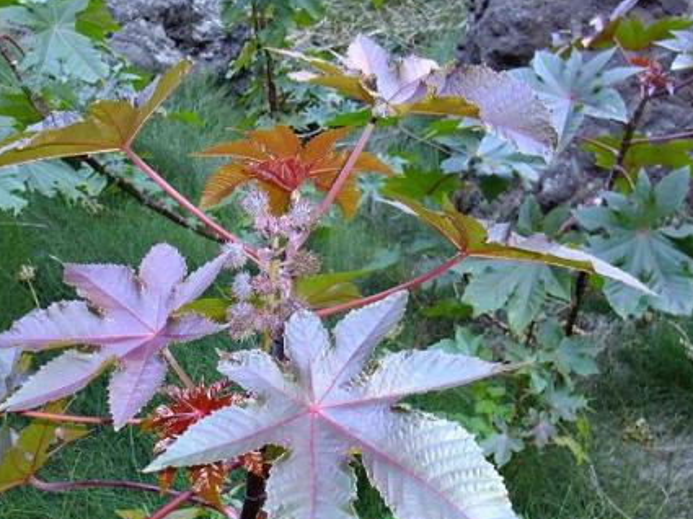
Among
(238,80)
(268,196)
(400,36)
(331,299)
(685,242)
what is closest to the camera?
(268,196)

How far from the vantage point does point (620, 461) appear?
1735mm

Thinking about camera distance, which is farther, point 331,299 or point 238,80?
point 238,80

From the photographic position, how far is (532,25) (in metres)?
2.52

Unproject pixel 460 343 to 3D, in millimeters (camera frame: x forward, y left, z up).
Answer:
(1612, -205, -152)

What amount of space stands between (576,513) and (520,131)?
1066 mm

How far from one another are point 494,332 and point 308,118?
2.85 feet

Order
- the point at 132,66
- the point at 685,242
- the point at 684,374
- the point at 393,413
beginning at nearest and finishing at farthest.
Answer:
the point at 393,413 < the point at 685,242 < the point at 684,374 < the point at 132,66

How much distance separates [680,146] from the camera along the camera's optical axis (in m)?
1.69

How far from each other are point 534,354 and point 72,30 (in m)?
1.02

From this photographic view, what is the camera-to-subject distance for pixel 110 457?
165 cm

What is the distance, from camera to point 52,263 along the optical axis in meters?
2.14

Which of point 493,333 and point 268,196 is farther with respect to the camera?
point 493,333

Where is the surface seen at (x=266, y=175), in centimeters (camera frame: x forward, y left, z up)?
(74, 7, 7)

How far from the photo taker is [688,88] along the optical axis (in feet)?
7.56

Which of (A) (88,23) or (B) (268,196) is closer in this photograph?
(B) (268,196)

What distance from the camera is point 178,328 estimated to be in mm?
675

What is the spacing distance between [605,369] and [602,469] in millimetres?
315

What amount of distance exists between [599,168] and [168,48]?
1941 mm

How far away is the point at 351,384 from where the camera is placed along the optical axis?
60cm

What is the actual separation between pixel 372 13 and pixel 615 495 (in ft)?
12.8

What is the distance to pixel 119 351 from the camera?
0.65m

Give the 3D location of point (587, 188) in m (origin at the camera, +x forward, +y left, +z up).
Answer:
(2.29, -0.60, 0.18)
